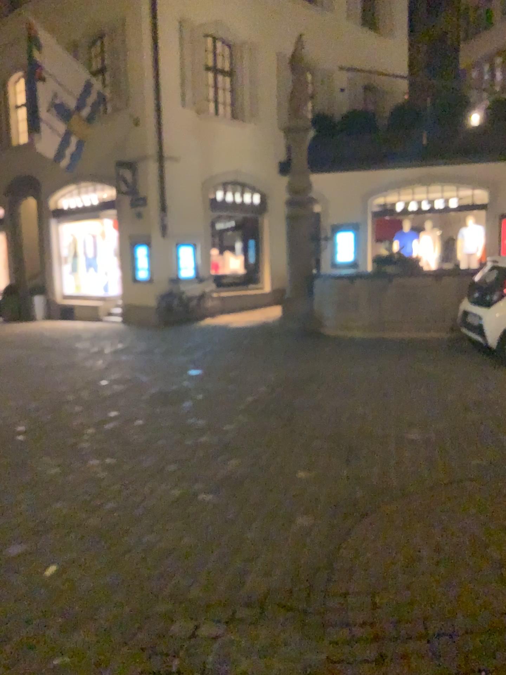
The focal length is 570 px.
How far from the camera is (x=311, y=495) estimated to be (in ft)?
11.8

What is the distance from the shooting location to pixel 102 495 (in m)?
3.66

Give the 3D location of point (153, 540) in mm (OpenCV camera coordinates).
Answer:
(-536, 1138, 3084)

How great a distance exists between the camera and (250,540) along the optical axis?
3.07 meters

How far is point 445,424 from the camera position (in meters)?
4.92

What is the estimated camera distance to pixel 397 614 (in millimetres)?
2426

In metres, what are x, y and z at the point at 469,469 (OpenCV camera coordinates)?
(1.50, 0.96, 3.93)

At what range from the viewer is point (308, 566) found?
281cm

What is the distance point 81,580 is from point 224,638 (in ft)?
2.69

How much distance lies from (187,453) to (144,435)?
60 centimetres

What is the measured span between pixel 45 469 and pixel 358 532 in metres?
2.33

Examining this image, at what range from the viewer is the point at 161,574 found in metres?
2.76

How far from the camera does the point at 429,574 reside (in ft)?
8.82

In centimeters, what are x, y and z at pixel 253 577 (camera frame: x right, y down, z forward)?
(1, 118, 273)

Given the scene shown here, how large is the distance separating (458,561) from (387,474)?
44.9 inches

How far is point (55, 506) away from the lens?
3.54 metres
